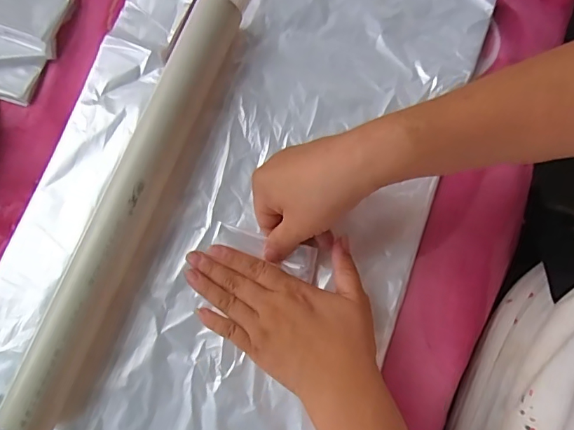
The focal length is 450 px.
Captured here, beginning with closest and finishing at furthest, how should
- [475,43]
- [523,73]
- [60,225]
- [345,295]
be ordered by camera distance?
[523,73]
[345,295]
[60,225]
[475,43]

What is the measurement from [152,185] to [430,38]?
0.864 ft

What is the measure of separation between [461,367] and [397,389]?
5.6cm

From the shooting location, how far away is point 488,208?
1.224 feet

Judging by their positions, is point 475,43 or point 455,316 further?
point 475,43

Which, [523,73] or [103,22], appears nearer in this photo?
[523,73]

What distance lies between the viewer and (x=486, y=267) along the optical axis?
36.8 centimetres

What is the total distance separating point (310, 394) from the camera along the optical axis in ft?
0.933

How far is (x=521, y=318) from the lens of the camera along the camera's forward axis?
358 millimetres

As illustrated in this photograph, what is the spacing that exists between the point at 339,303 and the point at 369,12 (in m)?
0.254

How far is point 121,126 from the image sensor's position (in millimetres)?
378

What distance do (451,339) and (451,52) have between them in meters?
0.238

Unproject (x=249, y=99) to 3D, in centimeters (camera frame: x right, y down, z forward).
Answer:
(-3.2, -9.7, 38.5)

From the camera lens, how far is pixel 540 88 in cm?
27.3

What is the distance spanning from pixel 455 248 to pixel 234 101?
0.717ft

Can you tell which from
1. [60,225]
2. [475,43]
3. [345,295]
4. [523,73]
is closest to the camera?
[523,73]

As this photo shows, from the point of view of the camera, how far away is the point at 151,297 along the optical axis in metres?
0.347

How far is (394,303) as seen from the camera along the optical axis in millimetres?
346

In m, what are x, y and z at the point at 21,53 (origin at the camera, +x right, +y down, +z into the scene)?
(-0.228, -0.138, 0.390)

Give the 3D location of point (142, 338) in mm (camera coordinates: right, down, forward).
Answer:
(-111, 95, 339)

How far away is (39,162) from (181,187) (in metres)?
0.126

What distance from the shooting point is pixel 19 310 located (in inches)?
13.43

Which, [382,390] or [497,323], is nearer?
[382,390]
